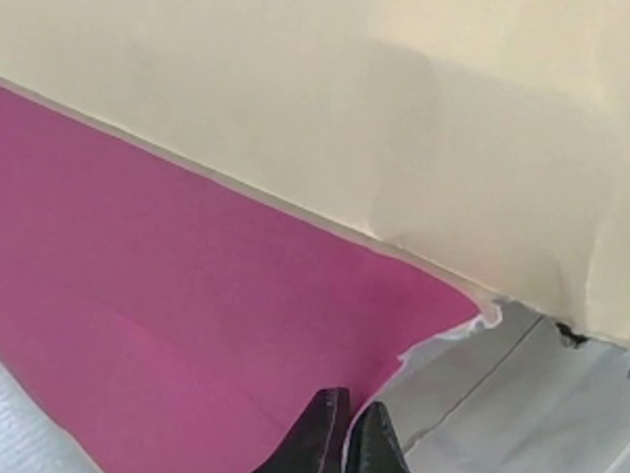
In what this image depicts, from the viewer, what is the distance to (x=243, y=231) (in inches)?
5.41

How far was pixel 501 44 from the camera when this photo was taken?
0.112 metres

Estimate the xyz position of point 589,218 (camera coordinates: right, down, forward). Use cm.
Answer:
(3.5, -0.2, 10.2)

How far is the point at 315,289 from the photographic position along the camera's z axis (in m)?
0.132

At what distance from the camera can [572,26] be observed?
109 mm

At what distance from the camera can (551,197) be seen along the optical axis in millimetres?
104

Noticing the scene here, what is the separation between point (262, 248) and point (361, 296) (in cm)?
2.1

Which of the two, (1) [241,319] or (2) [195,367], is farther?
(2) [195,367]

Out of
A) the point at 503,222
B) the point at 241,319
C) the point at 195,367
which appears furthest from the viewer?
the point at 195,367

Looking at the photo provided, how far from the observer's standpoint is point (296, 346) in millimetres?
143

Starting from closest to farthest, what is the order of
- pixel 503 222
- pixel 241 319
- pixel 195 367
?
pixel 503 222
pixel 241 319
pixel 195 367

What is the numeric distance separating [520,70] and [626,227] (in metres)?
0.025

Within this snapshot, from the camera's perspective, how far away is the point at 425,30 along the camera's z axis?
11.8 cm

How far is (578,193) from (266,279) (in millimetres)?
56

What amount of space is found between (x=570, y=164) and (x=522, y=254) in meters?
0.013

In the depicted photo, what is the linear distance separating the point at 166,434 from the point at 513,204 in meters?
0.119

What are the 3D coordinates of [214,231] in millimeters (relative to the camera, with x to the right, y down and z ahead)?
(-17, -1, 143)

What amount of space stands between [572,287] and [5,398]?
258 mm

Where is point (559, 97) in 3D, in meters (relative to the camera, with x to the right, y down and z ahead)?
(0.032, -0.018, 0.107)

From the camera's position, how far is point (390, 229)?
115 millimetres

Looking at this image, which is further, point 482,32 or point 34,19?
point 34,19

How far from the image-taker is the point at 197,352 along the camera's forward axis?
6.69 inches

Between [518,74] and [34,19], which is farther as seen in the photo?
[34,19]
